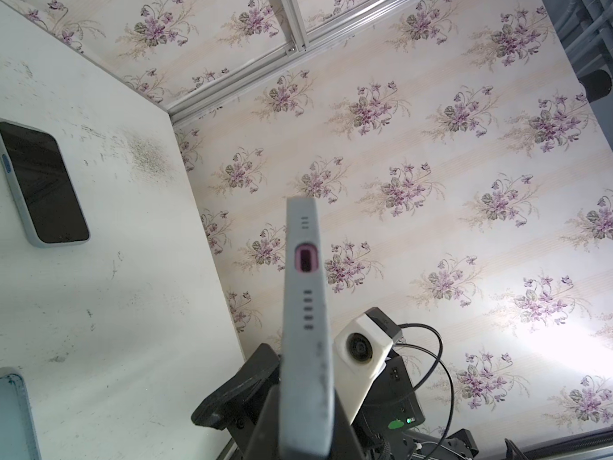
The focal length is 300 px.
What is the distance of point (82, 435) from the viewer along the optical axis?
326mm

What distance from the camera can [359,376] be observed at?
0.227m

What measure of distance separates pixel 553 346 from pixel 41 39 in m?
1.116

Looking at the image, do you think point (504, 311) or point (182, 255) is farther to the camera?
point (504, 311)

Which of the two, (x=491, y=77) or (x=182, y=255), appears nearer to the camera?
(x=182, y=255)

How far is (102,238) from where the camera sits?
1.445 feet

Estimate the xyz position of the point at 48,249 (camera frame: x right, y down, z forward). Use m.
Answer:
(-0.311, 0.022, 0.360)

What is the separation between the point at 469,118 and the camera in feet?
2.398

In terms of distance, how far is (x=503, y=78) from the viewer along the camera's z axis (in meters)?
0.719

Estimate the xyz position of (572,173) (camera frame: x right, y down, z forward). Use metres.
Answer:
(0.605, -0.120, 0.689)

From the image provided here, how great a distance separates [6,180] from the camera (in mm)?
342

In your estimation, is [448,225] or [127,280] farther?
[448,225]

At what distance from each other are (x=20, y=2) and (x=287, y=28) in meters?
0.491

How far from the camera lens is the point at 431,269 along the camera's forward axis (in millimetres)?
734

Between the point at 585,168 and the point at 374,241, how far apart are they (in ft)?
1.610

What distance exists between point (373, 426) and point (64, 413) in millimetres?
323

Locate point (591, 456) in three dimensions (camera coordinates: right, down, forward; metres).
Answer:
(0.586, 0.436, 0.625)

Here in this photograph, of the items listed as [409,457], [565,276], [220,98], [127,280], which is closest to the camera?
[409,457]

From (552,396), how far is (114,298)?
2.915 ft

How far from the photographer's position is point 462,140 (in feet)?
2.402

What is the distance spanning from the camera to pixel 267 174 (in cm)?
81.3

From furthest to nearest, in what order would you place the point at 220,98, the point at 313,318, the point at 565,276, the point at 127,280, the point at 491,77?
1. the point at 220,98
2. the point at 491,77
3. the point at 565,276
4. the point at 127,280
5. the point at 313,318

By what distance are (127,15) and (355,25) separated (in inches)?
20.32
